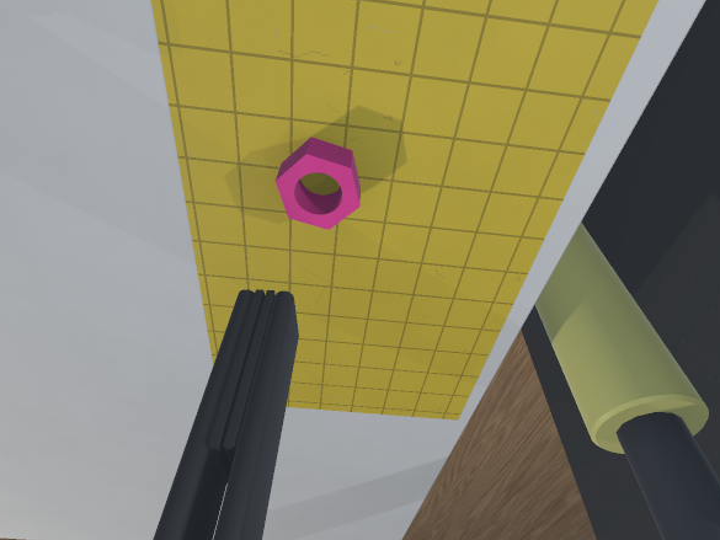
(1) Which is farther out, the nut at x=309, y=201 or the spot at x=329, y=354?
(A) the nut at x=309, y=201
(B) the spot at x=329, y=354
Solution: B
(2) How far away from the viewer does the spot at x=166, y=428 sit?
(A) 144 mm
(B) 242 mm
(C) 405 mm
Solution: C
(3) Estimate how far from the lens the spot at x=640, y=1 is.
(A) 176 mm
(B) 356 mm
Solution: A
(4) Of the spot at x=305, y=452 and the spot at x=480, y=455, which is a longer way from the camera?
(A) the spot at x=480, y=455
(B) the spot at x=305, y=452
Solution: A
